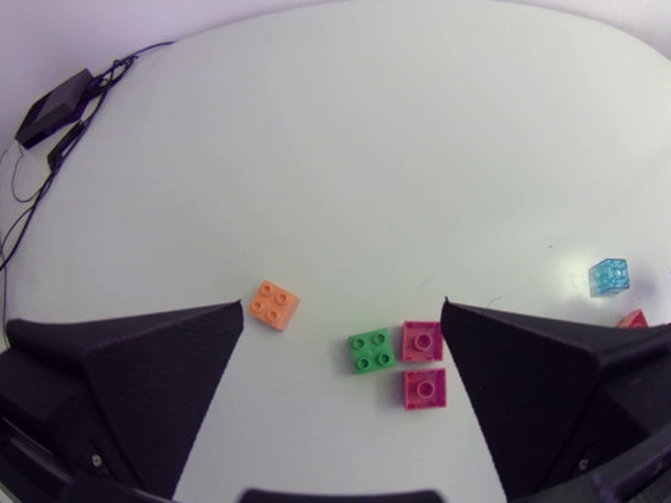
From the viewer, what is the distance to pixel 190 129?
1.216 ft

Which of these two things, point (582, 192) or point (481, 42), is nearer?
point (582, 192)

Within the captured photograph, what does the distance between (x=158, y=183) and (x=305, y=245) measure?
21.3 centimetres

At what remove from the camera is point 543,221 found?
270 millimetres

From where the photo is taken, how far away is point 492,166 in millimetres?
298

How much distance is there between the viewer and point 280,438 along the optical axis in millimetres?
234

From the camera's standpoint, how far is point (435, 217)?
286 millimetres

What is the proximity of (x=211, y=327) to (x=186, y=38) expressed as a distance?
0.65m

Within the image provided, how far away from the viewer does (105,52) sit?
17.79 inches

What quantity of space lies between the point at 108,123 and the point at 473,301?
600 mm

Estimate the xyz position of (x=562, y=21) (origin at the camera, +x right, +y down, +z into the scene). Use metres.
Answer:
(0.476, -0.464, 0.397)

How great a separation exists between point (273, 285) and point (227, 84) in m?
0.32

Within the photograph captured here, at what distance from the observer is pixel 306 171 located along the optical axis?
0.32 meters

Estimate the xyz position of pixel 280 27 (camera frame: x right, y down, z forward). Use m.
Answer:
(-0.096, -0.380, 0.439)

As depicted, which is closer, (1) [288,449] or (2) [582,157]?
(1) [288,449]

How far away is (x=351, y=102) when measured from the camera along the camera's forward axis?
350 mm

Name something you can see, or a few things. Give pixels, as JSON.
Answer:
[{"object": "small black box", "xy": [60, 102]}]

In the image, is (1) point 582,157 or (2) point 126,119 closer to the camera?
(1) point 582,157
